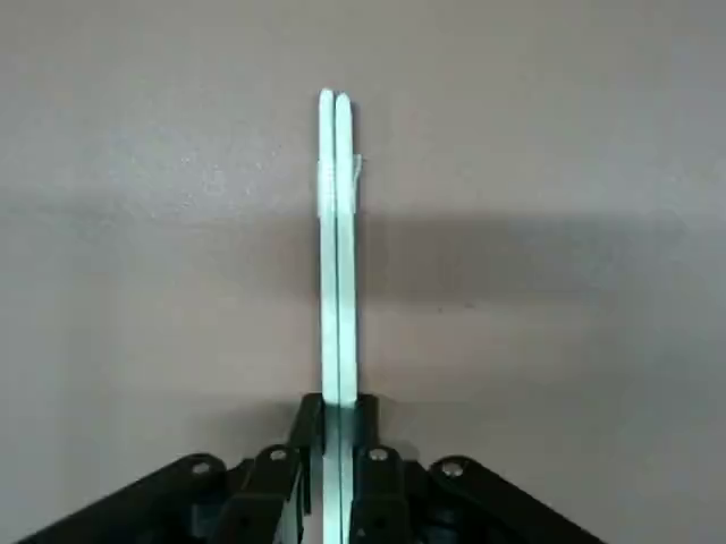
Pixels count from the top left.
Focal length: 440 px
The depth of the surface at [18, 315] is 5.9 in.
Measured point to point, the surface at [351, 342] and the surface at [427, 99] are 3.3 in apart.
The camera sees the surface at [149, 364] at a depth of 6.0 in.
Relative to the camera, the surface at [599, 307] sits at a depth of 6.0 in.
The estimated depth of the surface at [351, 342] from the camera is 5.8 in.
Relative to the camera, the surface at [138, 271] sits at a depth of 5.8 in.
